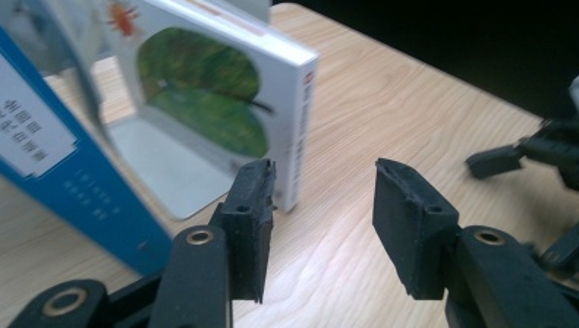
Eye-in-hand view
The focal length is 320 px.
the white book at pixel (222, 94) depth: 206 millimetres.
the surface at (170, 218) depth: 237 millimetres.
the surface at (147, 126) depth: 300 millimetres.
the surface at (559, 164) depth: 230 millimetres.
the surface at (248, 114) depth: 202 millimetres.
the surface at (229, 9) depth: 194 millimetres.
